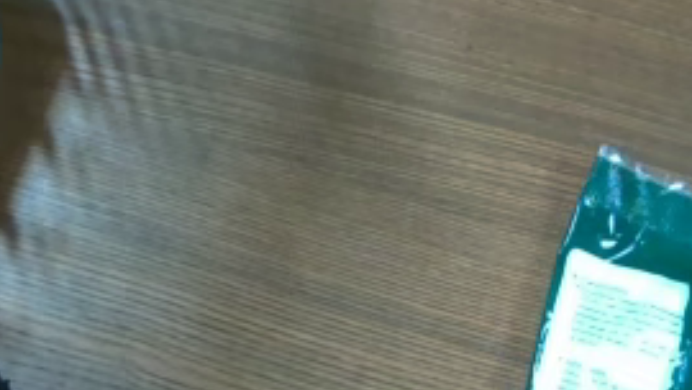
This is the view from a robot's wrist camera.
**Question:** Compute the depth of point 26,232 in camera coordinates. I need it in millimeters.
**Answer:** 351 millimeters.

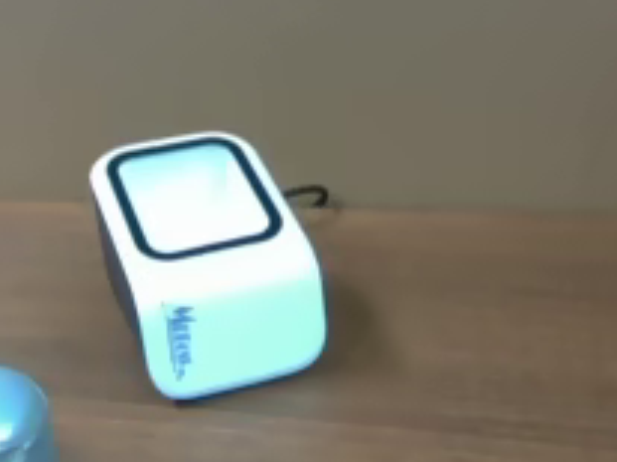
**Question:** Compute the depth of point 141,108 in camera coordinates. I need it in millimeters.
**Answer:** 640 millimeters.

